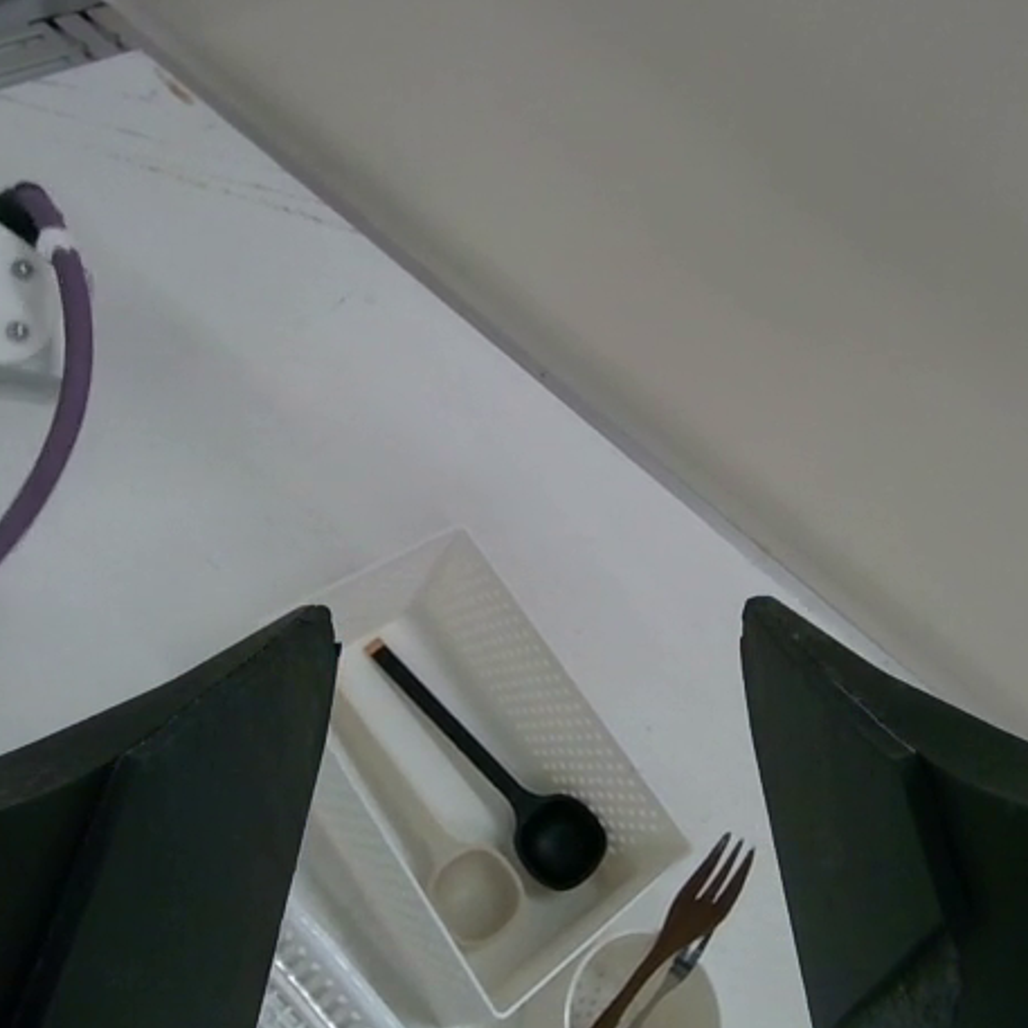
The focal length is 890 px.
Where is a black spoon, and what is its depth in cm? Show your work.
Location: (561, 837)
Edges: (367, 649), (591, 874)
Apparent size = √((591 - 367)² + (874 - 649)²) = 317 px
Actual size ≈ 17.3 cm
Distance = focal length × actual size / apparent size = 890 × 17.3 / 317 = 48.6 cm
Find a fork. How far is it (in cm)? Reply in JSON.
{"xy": [707, 894], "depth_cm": 39.5}
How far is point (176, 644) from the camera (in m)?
0.482
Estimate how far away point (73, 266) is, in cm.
27.2
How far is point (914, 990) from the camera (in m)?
0.076
